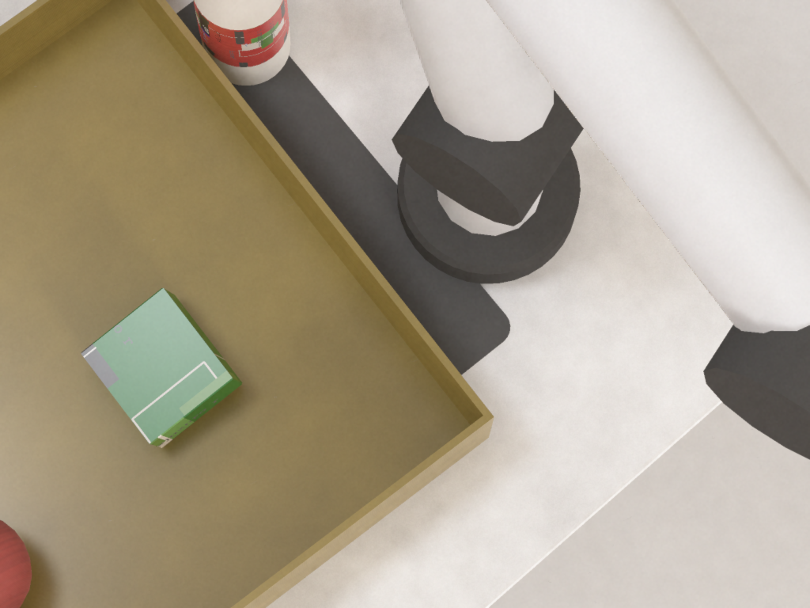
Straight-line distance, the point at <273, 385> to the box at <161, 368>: 0.08 metres.
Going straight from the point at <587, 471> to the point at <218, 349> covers 0.26 metres.
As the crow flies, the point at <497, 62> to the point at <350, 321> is 0.35 metres.
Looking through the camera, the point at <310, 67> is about 1.76 metres away.
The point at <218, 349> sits 1.72 metres from the camera.
